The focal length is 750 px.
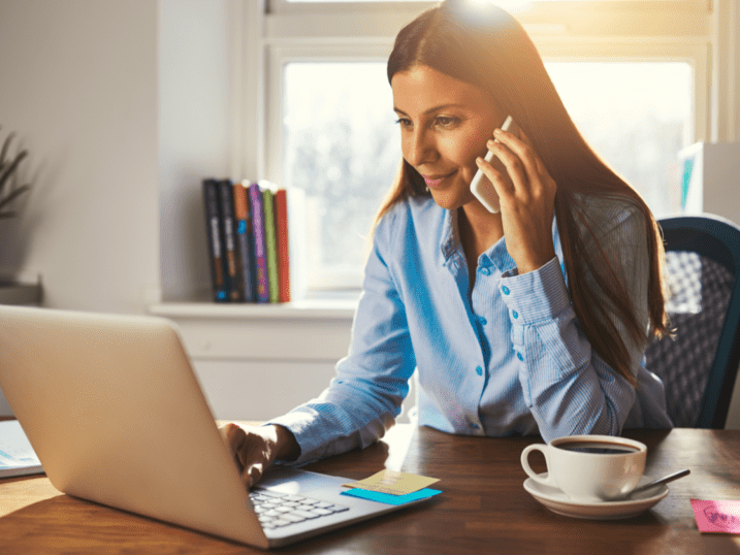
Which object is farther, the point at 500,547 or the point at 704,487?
the point at 704,487

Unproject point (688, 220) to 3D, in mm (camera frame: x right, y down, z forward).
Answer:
(598, -108, 1369)

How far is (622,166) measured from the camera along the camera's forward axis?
86.6 inches

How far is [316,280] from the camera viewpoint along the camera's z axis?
2.35 m

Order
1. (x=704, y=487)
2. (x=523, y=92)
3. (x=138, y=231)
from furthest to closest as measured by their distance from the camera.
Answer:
(x=138, y=231), (x=523, y=92), (x=704, y=487)

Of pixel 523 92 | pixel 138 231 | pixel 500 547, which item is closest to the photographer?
pixel 500 547

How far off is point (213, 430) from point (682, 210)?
6.00ft

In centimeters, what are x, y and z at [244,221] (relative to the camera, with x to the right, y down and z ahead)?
(-34, -15, 208)

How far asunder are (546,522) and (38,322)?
0.47 m

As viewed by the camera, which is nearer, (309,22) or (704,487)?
(704,487)

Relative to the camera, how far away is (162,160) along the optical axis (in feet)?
6.80

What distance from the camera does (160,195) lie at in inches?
81.4

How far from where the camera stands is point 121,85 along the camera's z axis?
2.06 metres

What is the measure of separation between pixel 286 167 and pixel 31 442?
167 cm

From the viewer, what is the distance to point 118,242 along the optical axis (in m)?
2.10

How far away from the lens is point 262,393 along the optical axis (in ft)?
6.91

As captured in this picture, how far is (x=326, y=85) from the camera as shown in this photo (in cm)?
235

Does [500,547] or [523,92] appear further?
[523,92]

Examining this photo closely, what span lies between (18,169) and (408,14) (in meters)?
1.18

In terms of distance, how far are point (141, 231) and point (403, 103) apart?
1197mm

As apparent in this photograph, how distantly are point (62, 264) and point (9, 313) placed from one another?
1551 millimetres

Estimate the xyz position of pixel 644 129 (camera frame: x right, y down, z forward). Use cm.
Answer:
(82, -44, 220)

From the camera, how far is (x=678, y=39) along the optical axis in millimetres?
2138
